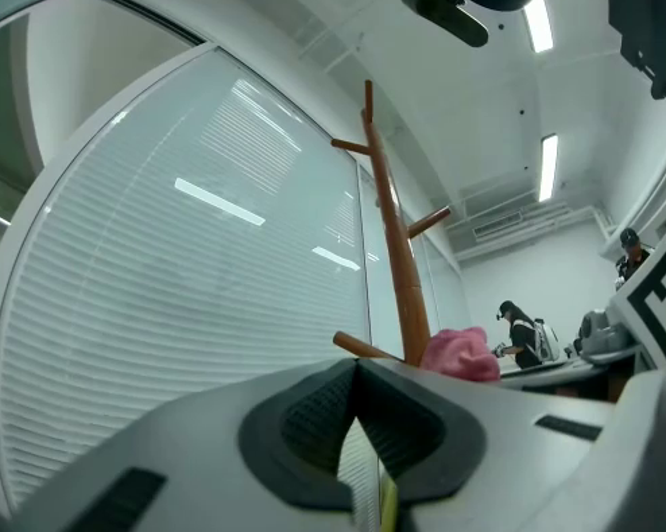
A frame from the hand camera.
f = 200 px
the cloth near (463,353) camera depth (centimeters): 15
farther target (the spot at pixel (363,248), the pole near (397,260)): spot at pixel (363,248)
the spot at pixel (479,178) range from camera (centimeters): 228
camera-to-spot at pixel (341,294) distance (centimeters): 77
